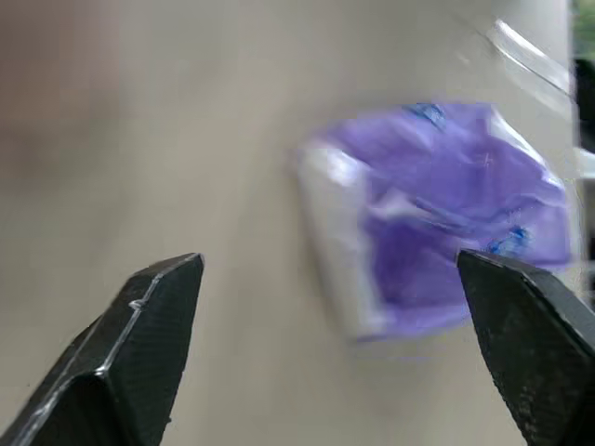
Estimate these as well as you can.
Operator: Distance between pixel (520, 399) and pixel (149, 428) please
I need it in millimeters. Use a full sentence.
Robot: The Euclidean distance from pixel (520, 399) to pixel (149, 428) measures 72 mm.
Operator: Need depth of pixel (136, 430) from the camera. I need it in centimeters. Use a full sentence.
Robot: The camera is separated from pixel (136, 430) by 6.3 cm.
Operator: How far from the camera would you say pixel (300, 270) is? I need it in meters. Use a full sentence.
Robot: Relative to the camera, pixel (300, 270) sits at a depth of 0.163 m.
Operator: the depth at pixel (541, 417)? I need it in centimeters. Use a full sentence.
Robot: Measured from the camera, pixel (541, 417) is 6.6 cm away.
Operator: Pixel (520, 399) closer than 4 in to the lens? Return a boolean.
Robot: True
